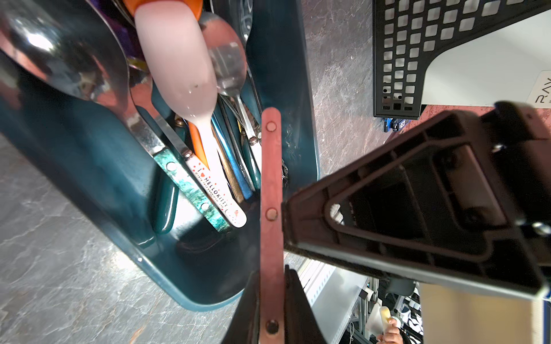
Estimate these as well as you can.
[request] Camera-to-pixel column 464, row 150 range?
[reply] ~0.074 metres
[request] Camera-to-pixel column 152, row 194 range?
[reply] ~0.157 metres
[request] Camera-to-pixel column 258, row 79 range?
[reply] ~0.190 metres
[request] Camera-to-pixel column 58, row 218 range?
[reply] ~0.125 metres
